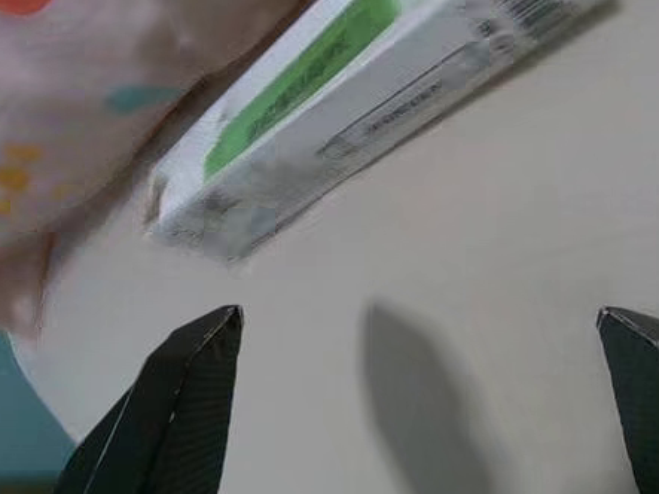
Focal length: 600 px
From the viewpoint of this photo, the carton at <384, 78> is 13.2 cm away.
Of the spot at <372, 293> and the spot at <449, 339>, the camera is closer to the spot at <449, 339>.
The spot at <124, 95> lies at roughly 20.6 cm from the camera.
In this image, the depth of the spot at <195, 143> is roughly 18.1 cm.
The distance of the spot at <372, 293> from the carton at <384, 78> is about 5.5 cm.
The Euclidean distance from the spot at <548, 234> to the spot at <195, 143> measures 10.7 cm.
